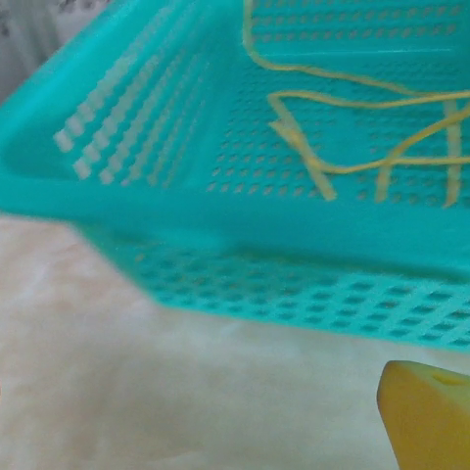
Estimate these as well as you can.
the teal basket seen at (138, 141) fingertip range (millimetres): 138
